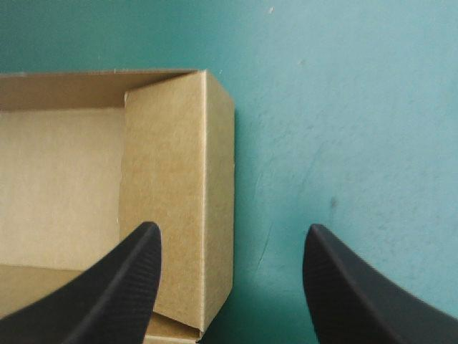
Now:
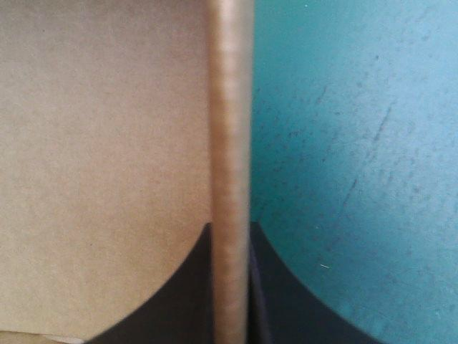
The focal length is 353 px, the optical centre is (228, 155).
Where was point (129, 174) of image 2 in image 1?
out of view
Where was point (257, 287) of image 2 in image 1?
on the gripper
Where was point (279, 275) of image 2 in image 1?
on the gripper
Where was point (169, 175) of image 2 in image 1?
out of view
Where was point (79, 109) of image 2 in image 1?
out of view
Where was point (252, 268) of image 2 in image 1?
on the gripper
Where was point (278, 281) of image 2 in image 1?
on the gripper
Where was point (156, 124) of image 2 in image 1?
out of view
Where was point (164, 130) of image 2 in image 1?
out of view
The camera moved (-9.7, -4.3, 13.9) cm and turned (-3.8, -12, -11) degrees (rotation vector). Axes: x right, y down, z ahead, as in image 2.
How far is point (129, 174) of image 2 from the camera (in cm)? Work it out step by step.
In image 1: out of view, so can't triangulate
Depth by eye ≈ 13.4 cm
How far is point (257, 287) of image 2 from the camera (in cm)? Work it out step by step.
In image 1: it moves with the camera, so can't triangulate
Depth by eye ≈ 8.0 cm
